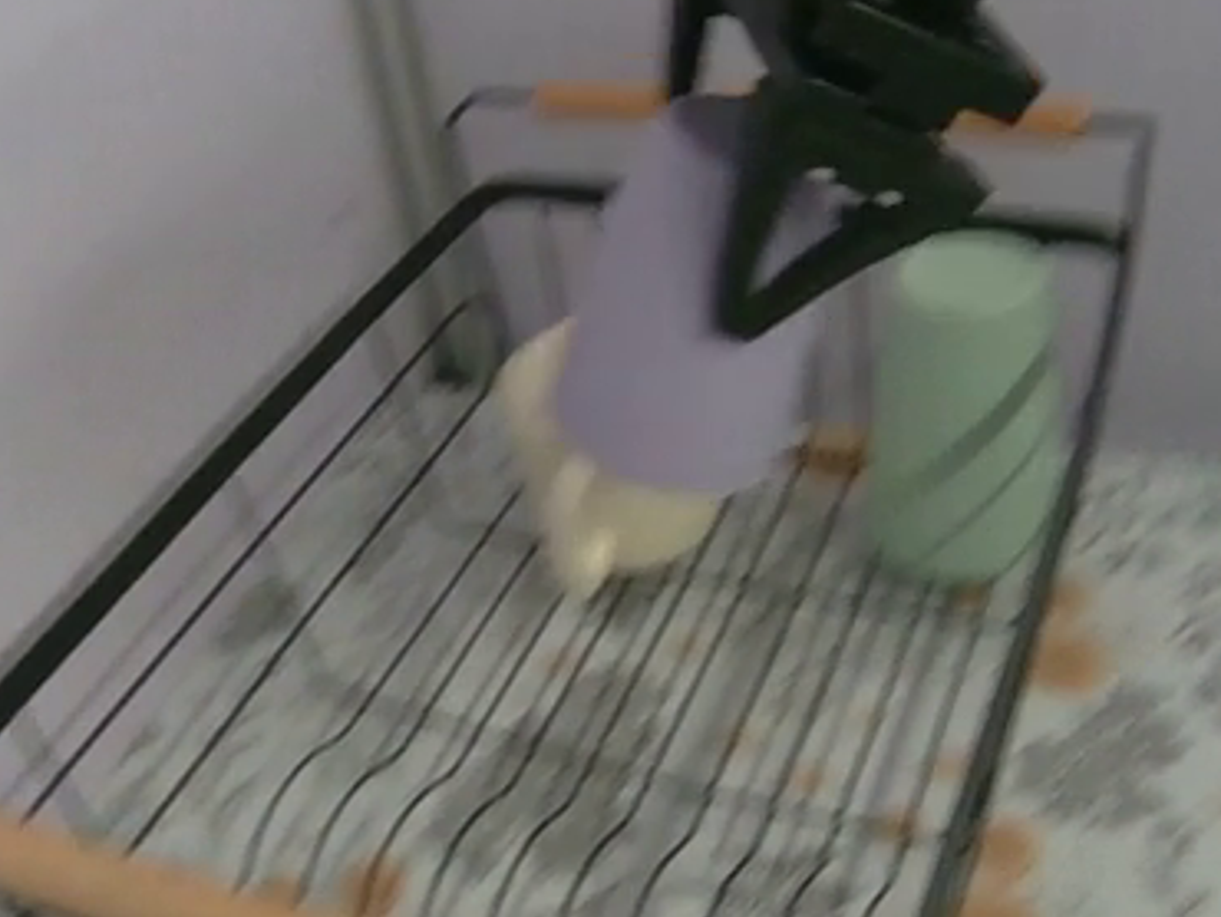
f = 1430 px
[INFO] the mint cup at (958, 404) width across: 7.9 cm
